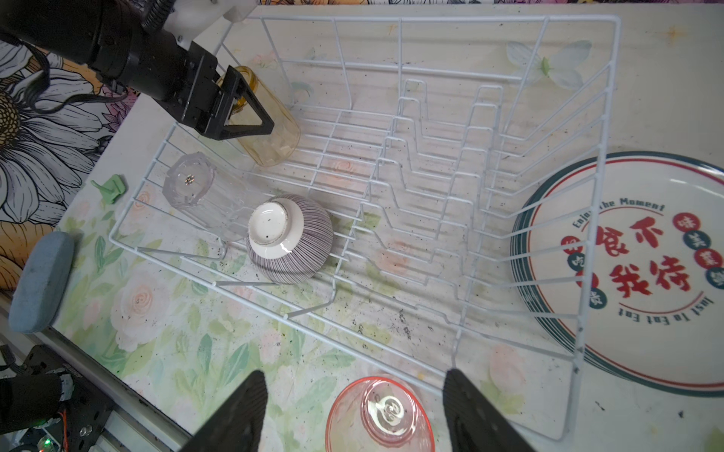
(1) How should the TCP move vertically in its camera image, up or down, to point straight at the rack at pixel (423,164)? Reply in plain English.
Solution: Direction: up.
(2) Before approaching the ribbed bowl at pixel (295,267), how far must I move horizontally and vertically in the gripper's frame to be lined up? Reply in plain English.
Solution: Go 6.5 cm left and 7.0 cm down.
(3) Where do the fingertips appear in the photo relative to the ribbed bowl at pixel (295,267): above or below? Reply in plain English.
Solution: In the photo, the fingertips are below the ribbed bowl at pixel (295,267).
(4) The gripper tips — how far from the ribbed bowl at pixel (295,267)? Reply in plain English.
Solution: 20.6 cm away.
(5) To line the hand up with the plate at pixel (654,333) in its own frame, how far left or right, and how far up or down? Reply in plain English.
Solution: Go 25.8 cm right and 7.6 cm down.
